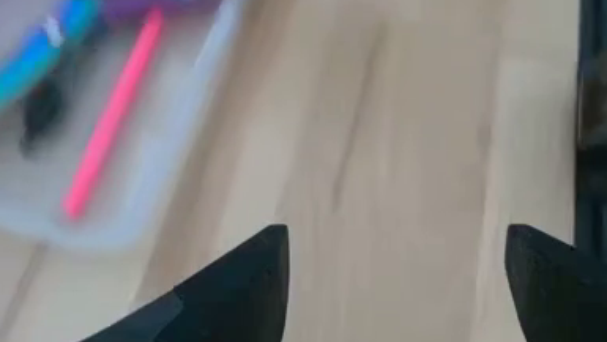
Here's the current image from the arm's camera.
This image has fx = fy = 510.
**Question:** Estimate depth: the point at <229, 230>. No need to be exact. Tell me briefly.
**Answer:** The point at <229, 230> sits about 230 millimeters away.

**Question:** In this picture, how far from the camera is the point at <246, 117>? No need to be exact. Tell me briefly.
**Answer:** Roughly 252 millimeters.

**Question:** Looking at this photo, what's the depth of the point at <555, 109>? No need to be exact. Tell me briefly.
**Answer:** Maybe 256 millimeters.

